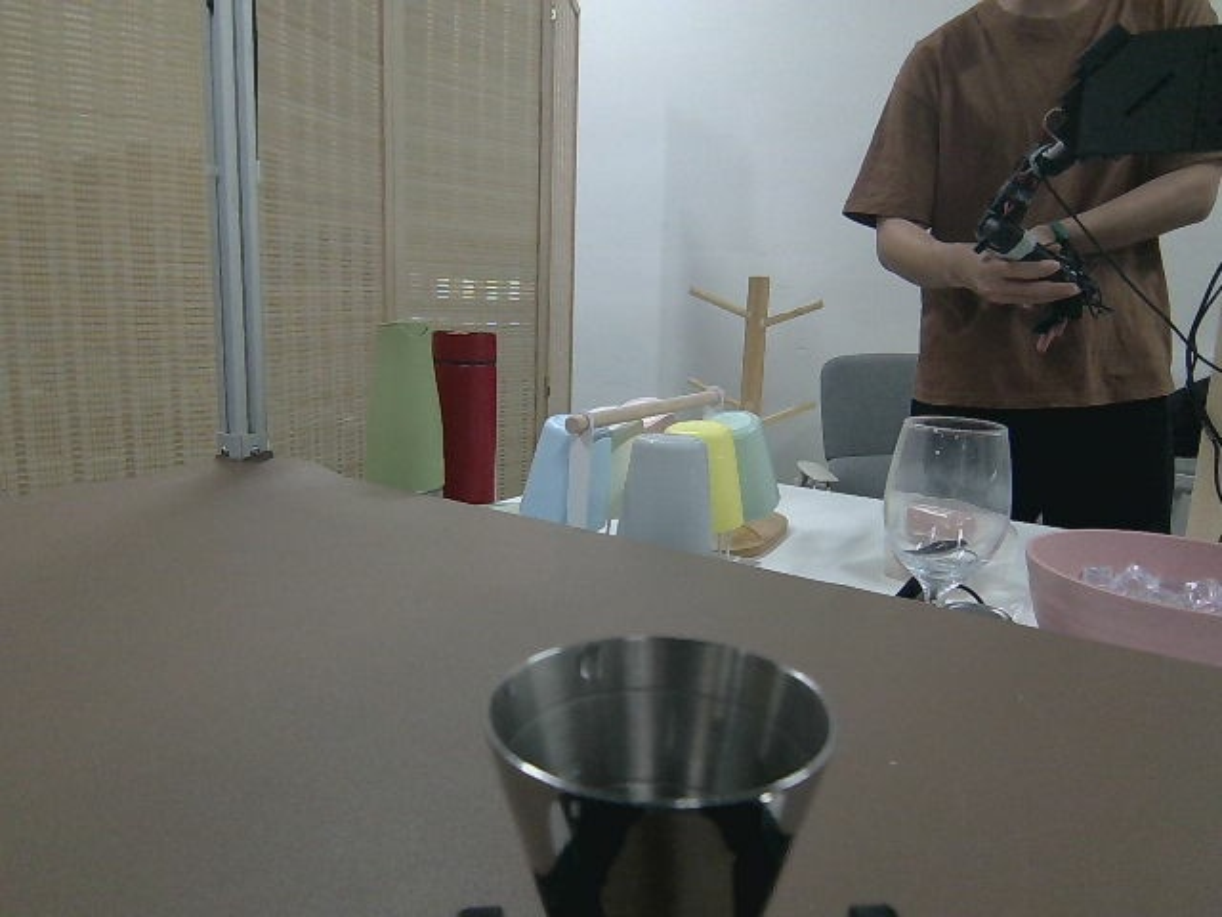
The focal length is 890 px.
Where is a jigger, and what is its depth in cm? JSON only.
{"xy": [659, 759], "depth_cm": 22.0}
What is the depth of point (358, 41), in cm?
145.9
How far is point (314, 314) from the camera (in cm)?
145.2
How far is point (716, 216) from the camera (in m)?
2.558
